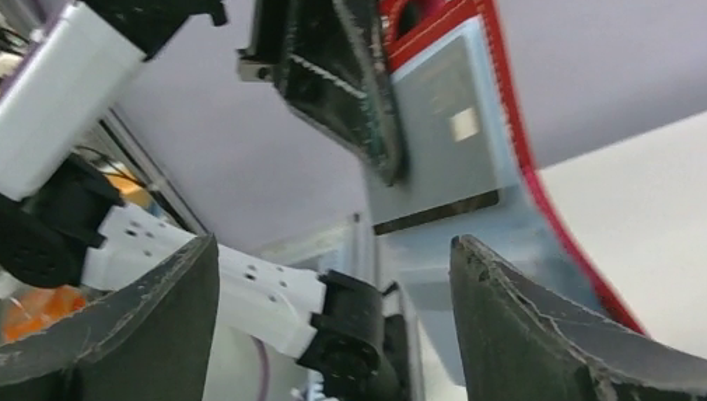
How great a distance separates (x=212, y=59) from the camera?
0.736 m

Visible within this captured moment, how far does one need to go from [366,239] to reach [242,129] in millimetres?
219

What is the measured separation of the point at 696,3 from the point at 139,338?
0.761m

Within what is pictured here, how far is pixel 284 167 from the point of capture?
2.728 ft

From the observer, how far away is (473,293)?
0.402 feet

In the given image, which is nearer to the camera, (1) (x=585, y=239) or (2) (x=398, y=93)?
(2) (x=398, y=93)

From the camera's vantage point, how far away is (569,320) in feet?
0.306

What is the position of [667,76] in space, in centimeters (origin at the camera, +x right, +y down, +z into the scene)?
(37.9, -15.0, 73.1)

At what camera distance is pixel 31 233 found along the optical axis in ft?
1.458

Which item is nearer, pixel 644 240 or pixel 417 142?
pixel 417 142

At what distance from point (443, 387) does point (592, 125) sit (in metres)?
0.396

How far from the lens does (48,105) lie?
1.291 ft

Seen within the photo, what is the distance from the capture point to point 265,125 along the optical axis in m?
0.790

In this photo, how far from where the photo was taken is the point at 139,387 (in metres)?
0.089

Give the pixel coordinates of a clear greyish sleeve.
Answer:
(450, 161)

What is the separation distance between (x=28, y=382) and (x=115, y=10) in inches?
12.92

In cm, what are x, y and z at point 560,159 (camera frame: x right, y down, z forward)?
(27.5, -5.5, 80.8)

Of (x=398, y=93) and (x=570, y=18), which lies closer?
(x=398, y=93)
